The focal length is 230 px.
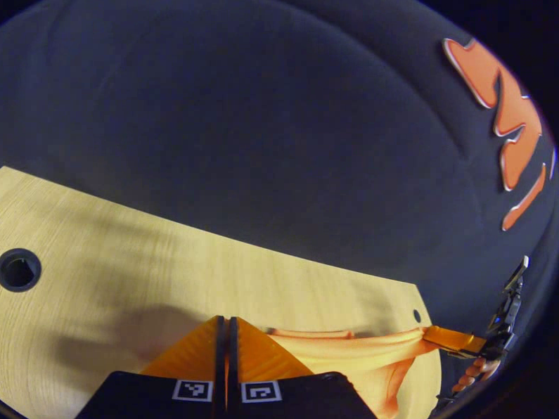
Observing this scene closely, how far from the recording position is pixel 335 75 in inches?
6.29

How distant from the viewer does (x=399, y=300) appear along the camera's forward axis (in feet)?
1.685

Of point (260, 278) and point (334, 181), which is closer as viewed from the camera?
point (334, 181)

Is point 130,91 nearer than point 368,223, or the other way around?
point 130,91

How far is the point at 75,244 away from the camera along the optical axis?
17.6 centimetres

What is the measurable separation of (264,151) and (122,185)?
0.554 feet

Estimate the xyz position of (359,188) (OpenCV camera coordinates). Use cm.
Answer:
(10.2, -3.0, 27.0)

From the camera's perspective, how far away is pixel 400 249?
0.414 metres

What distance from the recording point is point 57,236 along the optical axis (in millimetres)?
164

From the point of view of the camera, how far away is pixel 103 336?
130mm

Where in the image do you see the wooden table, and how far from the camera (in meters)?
[73,246], 0.173 meters

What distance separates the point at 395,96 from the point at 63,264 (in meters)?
0.403

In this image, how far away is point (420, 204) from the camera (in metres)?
0.314

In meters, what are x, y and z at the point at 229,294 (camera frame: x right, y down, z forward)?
(-0.059, 0.122, 0.261)

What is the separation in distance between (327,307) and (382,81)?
366 millimetres

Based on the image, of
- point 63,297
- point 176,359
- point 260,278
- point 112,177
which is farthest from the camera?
point 260,278

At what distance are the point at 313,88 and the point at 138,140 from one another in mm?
171

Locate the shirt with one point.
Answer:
(368, 358)

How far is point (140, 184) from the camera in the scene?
0.217m
